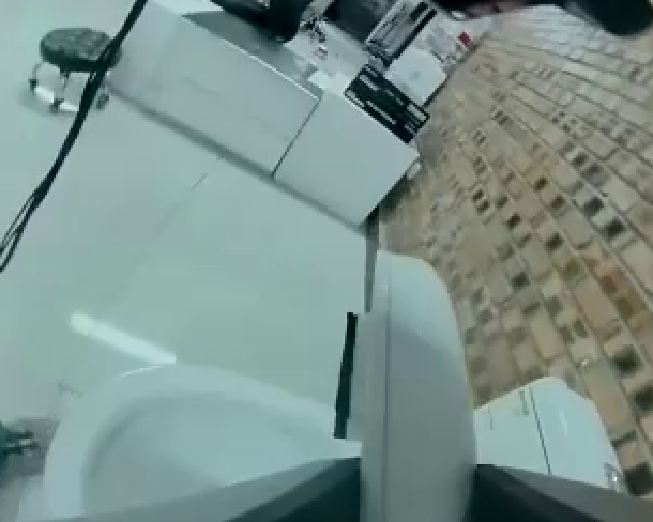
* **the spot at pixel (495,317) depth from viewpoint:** 69 cm
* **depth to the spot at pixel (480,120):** 125 cm
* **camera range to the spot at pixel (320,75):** 161 cm
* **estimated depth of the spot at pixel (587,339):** 45 cm
